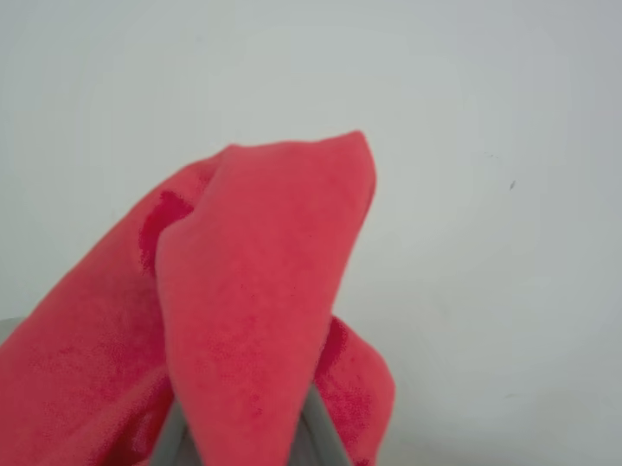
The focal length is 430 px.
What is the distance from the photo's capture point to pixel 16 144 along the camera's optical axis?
501 millimetres

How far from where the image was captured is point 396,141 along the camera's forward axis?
482mm

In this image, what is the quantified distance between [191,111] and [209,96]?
0.028 m

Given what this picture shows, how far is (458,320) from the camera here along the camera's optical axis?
58.2 centimetres

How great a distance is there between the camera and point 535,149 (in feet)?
1.573

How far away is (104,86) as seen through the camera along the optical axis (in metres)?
0.467

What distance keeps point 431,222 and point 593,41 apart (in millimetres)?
221

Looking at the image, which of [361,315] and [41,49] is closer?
[41,49]

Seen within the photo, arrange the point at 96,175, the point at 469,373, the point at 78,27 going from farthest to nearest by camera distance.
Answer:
the point at 469,373 → the point at 96,175 → the point at 78,27

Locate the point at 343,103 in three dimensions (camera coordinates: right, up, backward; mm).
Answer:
(34, 137, -466)

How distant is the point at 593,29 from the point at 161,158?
44.9 centimetres

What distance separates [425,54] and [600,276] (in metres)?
0.329

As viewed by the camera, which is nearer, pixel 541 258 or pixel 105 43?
pixel 105 43

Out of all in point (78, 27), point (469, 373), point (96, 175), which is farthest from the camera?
point (469, 373)

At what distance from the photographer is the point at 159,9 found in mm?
428

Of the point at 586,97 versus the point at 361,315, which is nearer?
the point at 586,97

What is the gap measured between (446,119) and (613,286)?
0.935 feet

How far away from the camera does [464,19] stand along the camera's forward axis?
42.6 cm

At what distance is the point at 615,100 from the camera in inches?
17.69

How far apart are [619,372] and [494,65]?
423 millimetres

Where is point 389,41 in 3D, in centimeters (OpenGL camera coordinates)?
(7.5, 18.7, -43.7)

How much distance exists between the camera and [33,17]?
0.433m

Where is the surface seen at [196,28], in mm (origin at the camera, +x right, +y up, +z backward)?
(-118, 215, -436)
